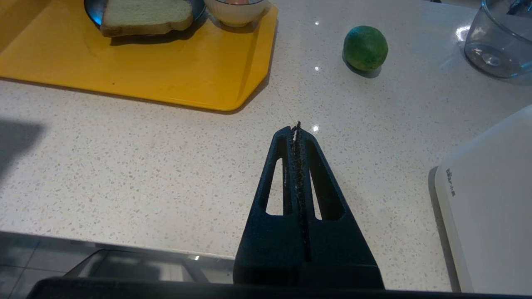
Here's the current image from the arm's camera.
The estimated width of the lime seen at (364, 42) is 7 centimetres.
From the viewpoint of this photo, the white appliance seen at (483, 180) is 27 centimetres away.
